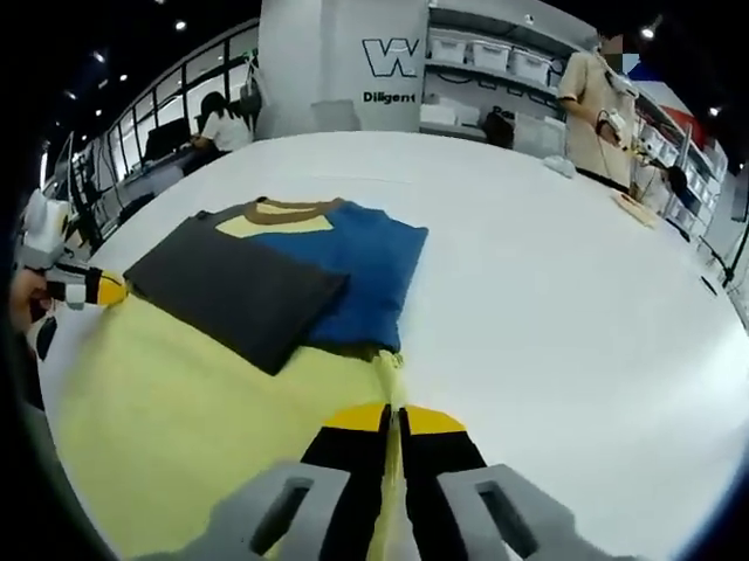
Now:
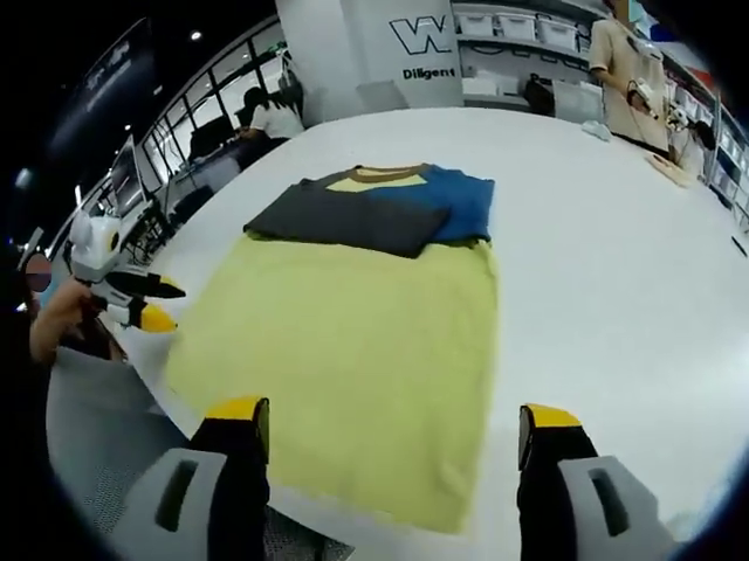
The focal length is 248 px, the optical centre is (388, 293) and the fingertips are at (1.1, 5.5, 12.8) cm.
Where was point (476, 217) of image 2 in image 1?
[386, 300]
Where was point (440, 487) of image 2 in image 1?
out of view
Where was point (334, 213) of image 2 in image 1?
[204, 270]
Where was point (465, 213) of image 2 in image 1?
[371, 288]
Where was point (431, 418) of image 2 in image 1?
out of view
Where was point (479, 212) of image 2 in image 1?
[393, 285]
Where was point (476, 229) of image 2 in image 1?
[381, 325]
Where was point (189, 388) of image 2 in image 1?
out of view
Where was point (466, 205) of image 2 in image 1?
[376, 271]
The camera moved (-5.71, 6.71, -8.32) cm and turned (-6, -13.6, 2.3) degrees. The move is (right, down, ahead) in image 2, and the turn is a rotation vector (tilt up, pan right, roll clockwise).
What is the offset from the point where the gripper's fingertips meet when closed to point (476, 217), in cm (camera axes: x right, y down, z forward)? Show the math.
In image 1: (386, 300)
Lens distortion: too large to triangulate
Depth by eye ≈ 24.0 cm
Right of the camera ≈ 9.3 cm
Down from the camera ≈ -7.9 cm
Offset = (right, down, depth) − fingertips = (9.3, -7.9, 24.0) − (1.1, 5.5, 12.8) = (8.2, -13.4, 11.2) cm
If I closed now, would that point be between the fingertips? no
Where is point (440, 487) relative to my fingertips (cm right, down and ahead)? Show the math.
In image 1: out of view, so can't triangulate
Depth by eye ≈ 11.0 cm
Right of the camera ≈ 3.1 cm
Down from the camera ≈ 11.5 cm
Offset = (right, down, depth) − fingertips = (3.1, 11.5, 11.0) − (1.1, 5.5, 12.8) = (2.0, 6.0, -1.8) cm
If I closed now, would that point be between the fingertips? no
